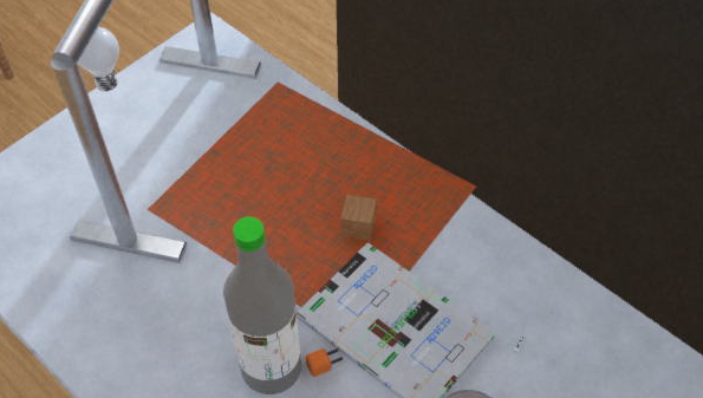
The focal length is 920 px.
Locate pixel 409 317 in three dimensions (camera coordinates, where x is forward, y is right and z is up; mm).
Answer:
(1170, 73, -150)

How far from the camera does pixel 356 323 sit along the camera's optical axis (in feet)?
3.822

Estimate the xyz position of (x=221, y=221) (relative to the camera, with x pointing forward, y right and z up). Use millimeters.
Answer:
(1271, -180, -31)

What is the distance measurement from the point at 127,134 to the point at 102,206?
0.441 ft

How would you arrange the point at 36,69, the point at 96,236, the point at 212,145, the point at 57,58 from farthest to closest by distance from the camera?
1. the point at 36,69
2. the point at 212,145
3. the point at 96,236
4. the point at 57,58

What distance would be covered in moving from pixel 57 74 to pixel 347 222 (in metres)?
0.433

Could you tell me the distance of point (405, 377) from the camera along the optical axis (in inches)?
44.11

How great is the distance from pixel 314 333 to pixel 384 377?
0.359 feet

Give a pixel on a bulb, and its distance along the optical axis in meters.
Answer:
[102, 59], 1.030 meters

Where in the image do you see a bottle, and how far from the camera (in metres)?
(262, 313), 0.966 metres

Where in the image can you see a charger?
(320, 361)

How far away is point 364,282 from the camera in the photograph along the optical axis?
120.0cm

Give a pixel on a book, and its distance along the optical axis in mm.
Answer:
(396, 327), 1161 mm

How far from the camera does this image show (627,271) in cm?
168.1

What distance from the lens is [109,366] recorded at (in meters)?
1.141

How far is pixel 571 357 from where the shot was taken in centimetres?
114.9

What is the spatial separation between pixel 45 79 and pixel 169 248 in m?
1.683

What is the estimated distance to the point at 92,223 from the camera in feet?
4.122

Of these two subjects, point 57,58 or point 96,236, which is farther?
point 96,236

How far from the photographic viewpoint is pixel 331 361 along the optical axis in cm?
112.8

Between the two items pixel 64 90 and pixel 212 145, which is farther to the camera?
pixel 212 145
